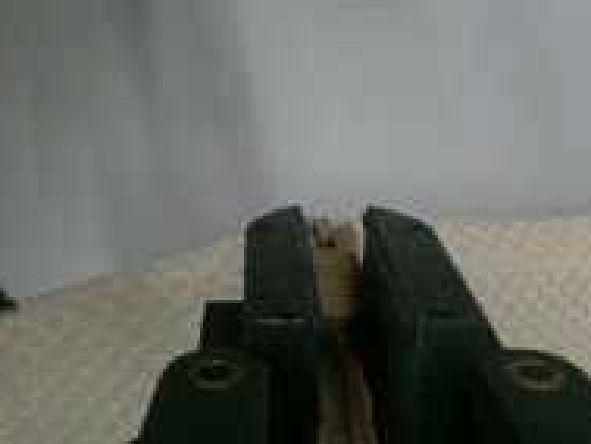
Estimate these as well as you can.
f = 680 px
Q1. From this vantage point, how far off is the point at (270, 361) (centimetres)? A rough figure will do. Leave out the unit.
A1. 7

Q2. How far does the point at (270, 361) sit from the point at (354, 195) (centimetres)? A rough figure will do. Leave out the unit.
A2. 10

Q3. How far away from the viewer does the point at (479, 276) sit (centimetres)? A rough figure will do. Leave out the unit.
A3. 16

